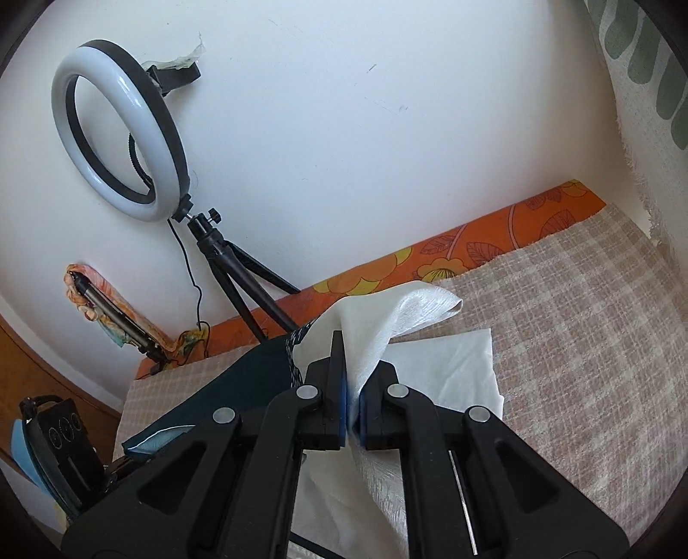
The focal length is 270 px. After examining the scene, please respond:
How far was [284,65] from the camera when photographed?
7.47 inches

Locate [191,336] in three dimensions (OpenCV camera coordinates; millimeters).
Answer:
(-332, 139, 494)

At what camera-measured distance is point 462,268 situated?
0.959 ft

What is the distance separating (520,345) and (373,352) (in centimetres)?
17.8

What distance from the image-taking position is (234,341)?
416 mm

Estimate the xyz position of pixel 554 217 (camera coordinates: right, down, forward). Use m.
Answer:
(0.264, -0.069, 0.256)

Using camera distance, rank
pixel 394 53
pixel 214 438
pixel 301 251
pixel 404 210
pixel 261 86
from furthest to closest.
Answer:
1. pixel 301 251
2. pixel 404 210
3. pixel 261 86
4. pixel 394 53
5. pixel 214 438

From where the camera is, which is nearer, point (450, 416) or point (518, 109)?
point (450, 416)

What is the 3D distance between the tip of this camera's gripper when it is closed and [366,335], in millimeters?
27

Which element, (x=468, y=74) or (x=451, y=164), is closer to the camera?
(x=468, y=74)

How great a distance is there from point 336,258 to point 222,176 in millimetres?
182

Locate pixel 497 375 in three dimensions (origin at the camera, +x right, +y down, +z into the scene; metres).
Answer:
(0.130, 0.089, 0.190)

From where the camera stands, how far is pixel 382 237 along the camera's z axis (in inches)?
13.38

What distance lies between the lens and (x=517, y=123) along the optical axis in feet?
0.713

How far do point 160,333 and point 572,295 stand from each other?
0.728m

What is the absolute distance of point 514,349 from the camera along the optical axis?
0.195 metres

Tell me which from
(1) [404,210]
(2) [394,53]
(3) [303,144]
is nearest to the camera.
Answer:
(2) [394,53]

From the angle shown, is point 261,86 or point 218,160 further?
point 218,160

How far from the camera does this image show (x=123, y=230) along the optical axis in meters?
0.308

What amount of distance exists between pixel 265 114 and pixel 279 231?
0.148m

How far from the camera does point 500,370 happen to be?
0.628ft

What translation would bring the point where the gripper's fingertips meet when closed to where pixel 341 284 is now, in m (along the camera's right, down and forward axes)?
(-0.008, -0.019, 0.251)

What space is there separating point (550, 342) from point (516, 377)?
1.74 inches

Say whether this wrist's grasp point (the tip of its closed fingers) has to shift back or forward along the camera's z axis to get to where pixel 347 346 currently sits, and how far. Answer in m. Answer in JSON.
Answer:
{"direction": "back", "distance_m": 0.024}

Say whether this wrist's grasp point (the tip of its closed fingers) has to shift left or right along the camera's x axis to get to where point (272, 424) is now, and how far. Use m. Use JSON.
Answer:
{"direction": "left", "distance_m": 0.021}

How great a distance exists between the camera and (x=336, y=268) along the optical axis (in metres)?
0.376

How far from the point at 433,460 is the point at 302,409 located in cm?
4.0
